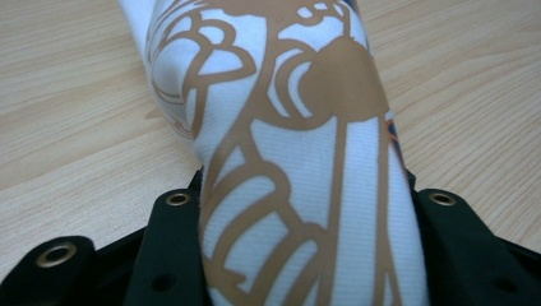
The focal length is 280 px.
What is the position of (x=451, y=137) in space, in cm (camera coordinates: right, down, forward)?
(10.4, -0.9, 15.9)

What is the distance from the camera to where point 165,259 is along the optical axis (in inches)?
2.39

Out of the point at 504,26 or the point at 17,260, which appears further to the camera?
the point at 504,26

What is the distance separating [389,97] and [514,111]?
0.08 metres

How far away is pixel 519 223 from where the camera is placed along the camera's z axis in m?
0.14

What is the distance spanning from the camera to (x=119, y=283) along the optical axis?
0.07m

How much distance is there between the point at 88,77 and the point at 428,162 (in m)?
0.20

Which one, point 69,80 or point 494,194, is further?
point 69,80

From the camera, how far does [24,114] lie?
0.502 feet

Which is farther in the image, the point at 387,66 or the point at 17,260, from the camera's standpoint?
the point at 387,66

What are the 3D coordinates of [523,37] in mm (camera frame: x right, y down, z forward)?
(190, -87, 207)

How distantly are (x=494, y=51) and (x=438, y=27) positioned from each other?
0.138 feet

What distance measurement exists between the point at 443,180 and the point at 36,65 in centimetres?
24.8

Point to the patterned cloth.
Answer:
(300, 128)

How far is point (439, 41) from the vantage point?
20.1 cm

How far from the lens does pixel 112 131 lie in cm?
15.0

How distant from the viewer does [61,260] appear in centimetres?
6.2

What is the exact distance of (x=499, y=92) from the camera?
179mm
